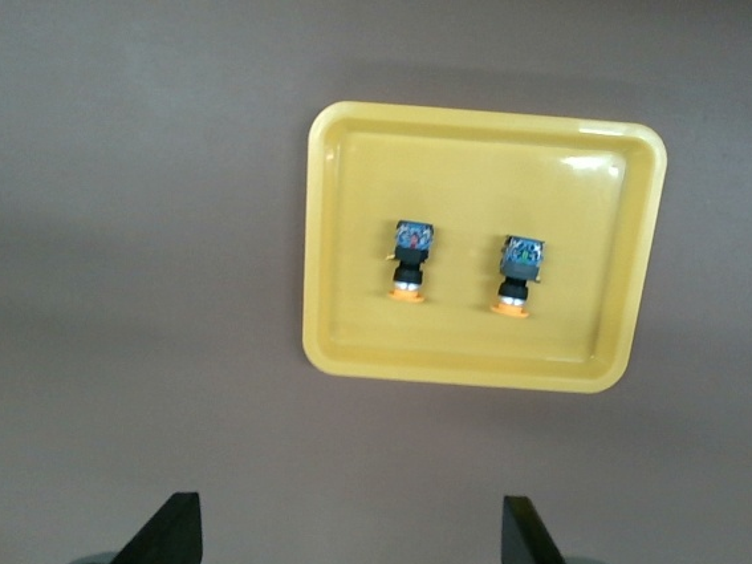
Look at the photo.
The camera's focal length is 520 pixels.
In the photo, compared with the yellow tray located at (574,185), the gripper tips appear lower.
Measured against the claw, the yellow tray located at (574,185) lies right.
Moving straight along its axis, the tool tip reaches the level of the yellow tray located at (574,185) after 359mm.
